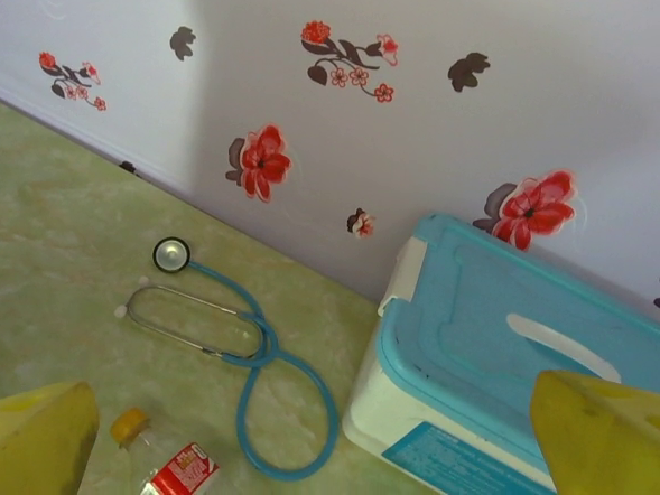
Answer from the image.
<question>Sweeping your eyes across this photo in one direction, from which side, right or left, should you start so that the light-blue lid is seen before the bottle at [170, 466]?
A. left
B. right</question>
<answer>B</answer>
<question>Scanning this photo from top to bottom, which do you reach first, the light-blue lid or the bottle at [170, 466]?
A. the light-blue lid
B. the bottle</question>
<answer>A</answer>
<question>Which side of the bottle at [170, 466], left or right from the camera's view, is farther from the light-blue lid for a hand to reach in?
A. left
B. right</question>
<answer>A</answer>
